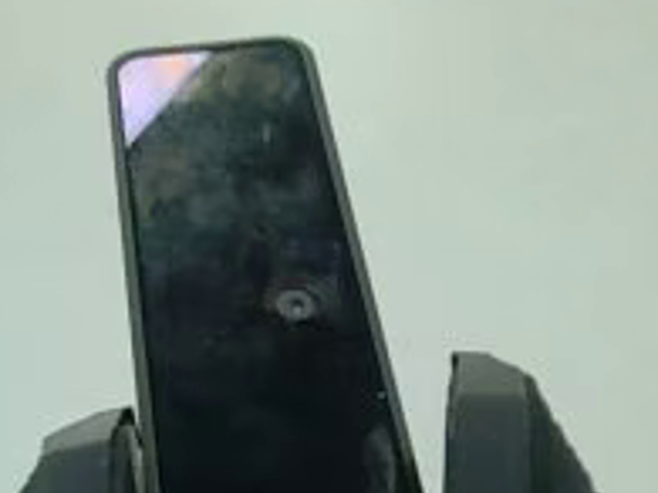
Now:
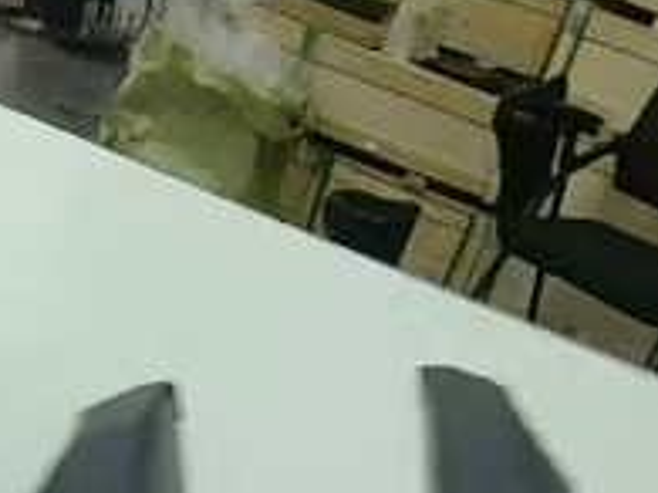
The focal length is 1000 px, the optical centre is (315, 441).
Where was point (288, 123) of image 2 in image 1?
out of view
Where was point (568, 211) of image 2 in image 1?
out of view
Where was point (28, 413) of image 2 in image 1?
hidden
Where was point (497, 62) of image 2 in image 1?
out of view
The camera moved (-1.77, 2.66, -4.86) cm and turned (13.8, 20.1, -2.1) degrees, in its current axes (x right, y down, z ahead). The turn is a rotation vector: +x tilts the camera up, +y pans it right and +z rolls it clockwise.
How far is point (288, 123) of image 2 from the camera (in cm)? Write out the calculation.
Match in image 1: out of view, so can't triangulate
Depth by eye ≈ 270.6 cm
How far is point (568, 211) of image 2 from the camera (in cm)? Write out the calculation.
Match in image 1: out of view, so can't triangulate
Depth by eye ≈ 259.4 cm
